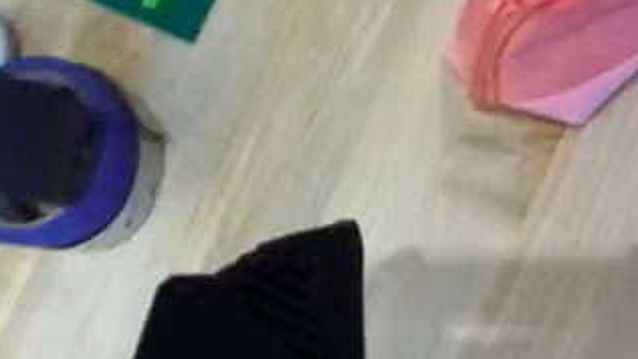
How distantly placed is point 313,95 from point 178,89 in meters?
0.078

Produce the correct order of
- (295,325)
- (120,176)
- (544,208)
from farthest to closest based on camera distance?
(120,176)
(544,208)
(295,325)

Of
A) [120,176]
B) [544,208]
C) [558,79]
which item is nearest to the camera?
[558,79]

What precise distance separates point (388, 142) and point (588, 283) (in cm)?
11.7

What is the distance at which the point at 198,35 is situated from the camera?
0.410m

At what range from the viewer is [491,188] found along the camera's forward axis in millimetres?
350

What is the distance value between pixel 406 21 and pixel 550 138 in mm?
95

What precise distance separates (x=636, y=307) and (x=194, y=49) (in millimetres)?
262

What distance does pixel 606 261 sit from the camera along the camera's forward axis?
1.078 feet

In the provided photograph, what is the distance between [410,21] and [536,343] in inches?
6.74

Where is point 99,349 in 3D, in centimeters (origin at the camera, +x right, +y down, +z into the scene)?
(-11.6, 9.1, 39.6)

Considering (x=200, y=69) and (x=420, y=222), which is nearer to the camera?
(x=420, y=222)

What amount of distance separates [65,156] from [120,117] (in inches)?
1.91

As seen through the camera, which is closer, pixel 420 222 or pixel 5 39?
pixel 420 222

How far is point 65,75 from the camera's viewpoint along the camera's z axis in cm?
36.8

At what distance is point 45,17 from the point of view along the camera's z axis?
443 millimetres

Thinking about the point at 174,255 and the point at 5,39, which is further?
the point at 5,39

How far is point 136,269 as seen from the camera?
0.398 metres

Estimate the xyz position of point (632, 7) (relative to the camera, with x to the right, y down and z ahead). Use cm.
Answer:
(12.4, -6.8, 28.4)

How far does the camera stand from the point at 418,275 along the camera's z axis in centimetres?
35.3

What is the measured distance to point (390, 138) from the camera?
1.209ft

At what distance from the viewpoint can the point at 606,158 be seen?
0.336 metres

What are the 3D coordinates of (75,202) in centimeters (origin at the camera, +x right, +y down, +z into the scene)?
(-11.4, 1.1, 35.2)
